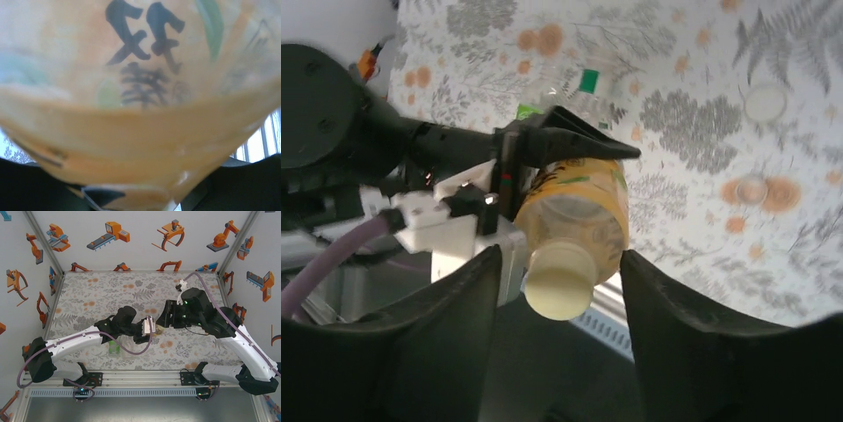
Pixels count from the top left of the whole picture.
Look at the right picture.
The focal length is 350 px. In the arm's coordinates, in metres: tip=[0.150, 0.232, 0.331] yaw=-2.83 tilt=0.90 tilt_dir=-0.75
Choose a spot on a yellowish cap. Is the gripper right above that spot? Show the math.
Yellowish cap: pixel (559, 280)
Going straight down, the gripper lands at: (559, 254)
Gap right in the image ≈ 0.005 m
Gap up in the image ≈ -0.009 m
Image right, in the arm's axes = (cos(yaw), sin(yaw)) = (cos(-2.83), sin(-2.83)) = (-0.952, -0.307)
Image up, in the arm's axes = (-sin(yaw), cos(yaw)) = (0.307, -0.952)
Move = gap right * image right + gap up * image up = 0.005 * (-0.952, -0.307) + (-0.009) * (0.307, -0.952) = (-0.008, 0.007) m
Target = tip + move = (0.150, 0.232) + (-0.008, 0.007) = (0.142, 0.239) m
Distance to move = sqrt((-0.008)^2 + 0.007^2) = 0.011 m
Lined up (within 0.02 m)? 0.011 < 0.02, so yes
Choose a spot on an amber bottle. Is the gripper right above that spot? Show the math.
Amber bottle: pixel (575, 206)
Going straight down, the gripper lands at: (559, 254)
Gap right in the image ≈ -0.006 m (as if seen from straight overhead; perspective puts the point's pixel right of the landing spot)
Gap up in the image ≈ 0.018 m
Image right, in the arm's axes = (cos(yaw), sin(yaw)) = (cos(-2.83), sin(-2.83)) = (-0.952, -0.307)
Image up, in the arm's axes = (-sin(yaw), cos(yaw)) = (0.307, -0.952)
Move = gap right * image right + gap up * image up = -0.006 * (-0.952, -0.307) + 0.018 * (0.307, -0.952) = (0.011, -0.015) m
Target = tip + move = (0.150, 0.232) + (0.011, -0.015) = (0.161, 0.217) m
Distance to move = sqrt(0.011^2 + (-0.015)^2) = 0.019 m
Lined up (within 0.02 m)? 0.019 < 0.02, so yes
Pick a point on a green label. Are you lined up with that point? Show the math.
Green label: pixel (584, 83)
Going straight down, the gripper lands at: (559, 254)
Gap right in the image ≈ -0.134 m (as if seen from straight overhead; perspective puts the point's pixel right of the landing spot)
Gap up in the image ≈ 0.142 m
Image right, in the arm's axes = (cos(yaw), sin(yaw)) = (cos(-2.83), sin(-2.83)) = (-0.952, -0.307)
Image up, in the arm's axes = (-sin(yaw), cos(yaw)) = (0.307, -0.952)
Move = gap right * image right + gap up * image up = -0.134 * (-0.952, -0.307) + 0.142 * (0.307, -0.952) = (0.171, -0.094) m
Target = tip + move = (0.150, 0.232) + (0.171, -0.094) = (0.321, 0.138) m
Distance to move = sqrt(0.171^2 + (-0.094)^2) = 0.195 m
Lined up (within 0.02 m)? 0.195 >= 0.02, so no
